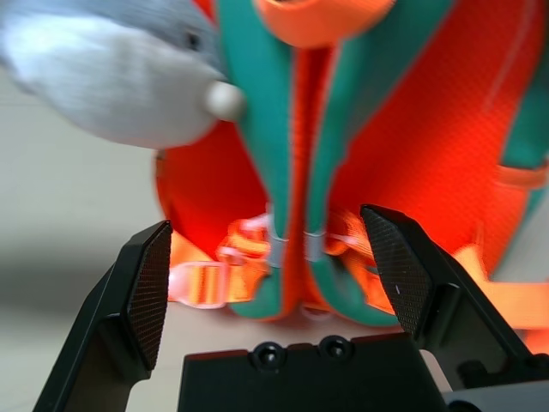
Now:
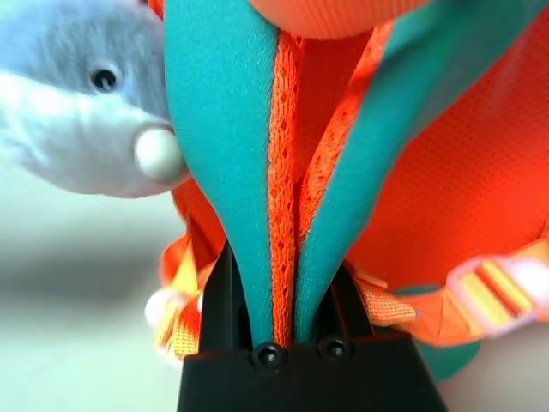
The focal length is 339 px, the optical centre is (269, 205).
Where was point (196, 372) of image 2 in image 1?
on the gripper
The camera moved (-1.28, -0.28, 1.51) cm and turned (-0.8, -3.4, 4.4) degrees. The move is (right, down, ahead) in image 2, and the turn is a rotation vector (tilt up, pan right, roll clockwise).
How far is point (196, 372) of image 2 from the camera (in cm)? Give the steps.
In image 1: it moves with the camera, so can't triangulate
Depth by eye ≈ 6.6 cm
